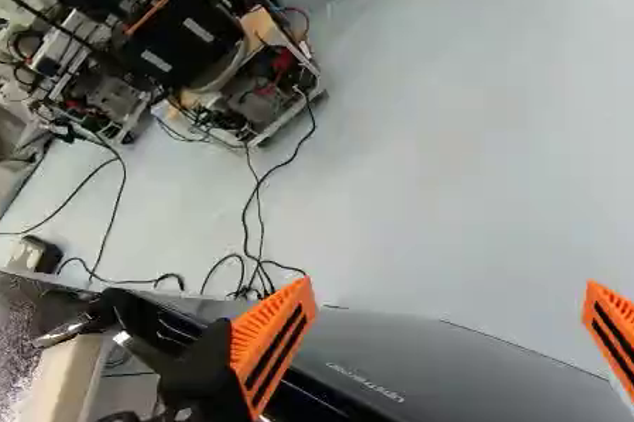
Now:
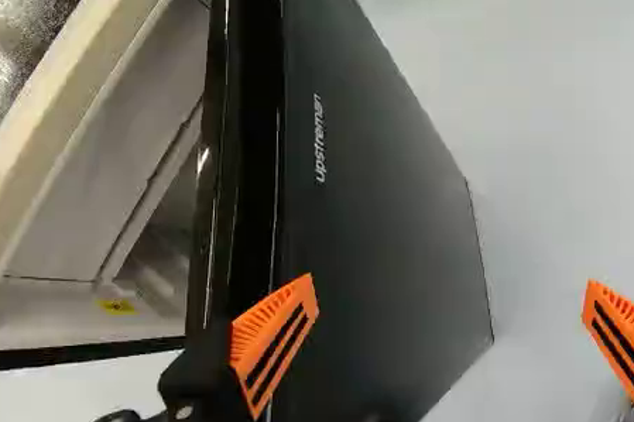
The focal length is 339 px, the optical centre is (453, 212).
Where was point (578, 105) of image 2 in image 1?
[521, 215]
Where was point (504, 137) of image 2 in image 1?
[466, 267]
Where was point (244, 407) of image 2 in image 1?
on the gripper
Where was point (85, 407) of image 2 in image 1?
out of view
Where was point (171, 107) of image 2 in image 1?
out of view
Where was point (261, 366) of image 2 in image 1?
on the gripper
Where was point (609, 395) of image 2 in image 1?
out of view
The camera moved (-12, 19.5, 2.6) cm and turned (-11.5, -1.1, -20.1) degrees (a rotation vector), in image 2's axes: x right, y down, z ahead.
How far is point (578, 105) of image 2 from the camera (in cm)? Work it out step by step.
In image 1: (521, 215)
Lens distortion: small
With the camera's turn undone = (521, 215) rotated by (11.5, 1.1, 20.1) degrees = (535, 172)
Shift in y = 172 − 105 = 67 px
Pixels from centre = 172 − 212 = -40 px
Depth = (focal length × move down − pixels from centre × move ahead) ÷ shift = (339 × 19.5 − (-40) × 2.6) ÷ 67 = (6610.5 − (-104)) ÷ 67 = 6714.5 ÷ 67 = 100.2 cm
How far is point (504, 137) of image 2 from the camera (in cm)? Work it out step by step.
In image 1: (466, 267)
Lens distortion: small
With the camera's turn undone = (466, 267) rotated by (11.5, 1.1, 20.1) degrees = (464, 202)
Shift in y = 202 − 137 = 65 px
Pixels from centre = 202 − 212 = -10 px
Depth = (focal length × move down − pixels from centre × move ahead) ÷ shift = (339 × 19.5 − (-10) × 2.6) ÷ 65 = (6610.5 − (-26)) ÷ 65 = 6636.5 ÷ 65 = 102.1 cm
